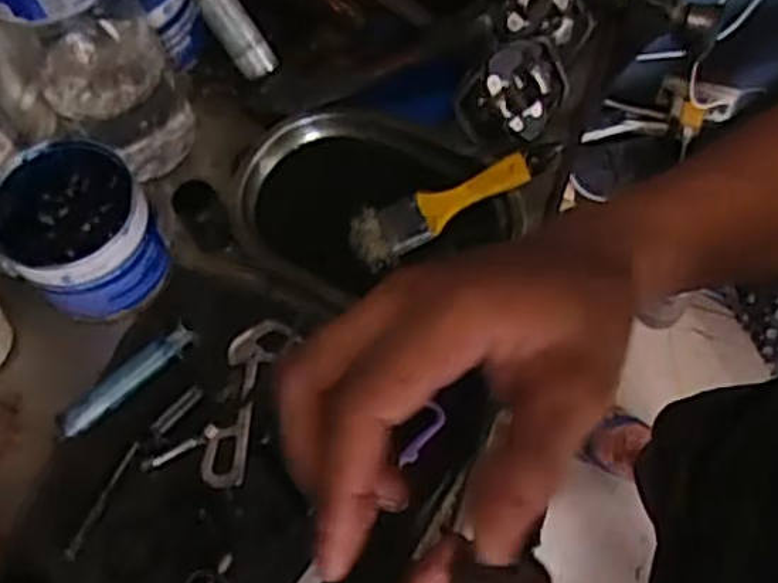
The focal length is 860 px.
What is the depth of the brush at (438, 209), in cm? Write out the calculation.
Opposite edges: (350, 246), (532, 177)
Actual size across the line of sight ≈ 14.6 cm
Size in pixels = √((532 − 350)² + (246 − 177)²) = 195 px
Depth = focal length × actual size / size in pixels = 860 × 14.6 / 195 = 64.4 cm
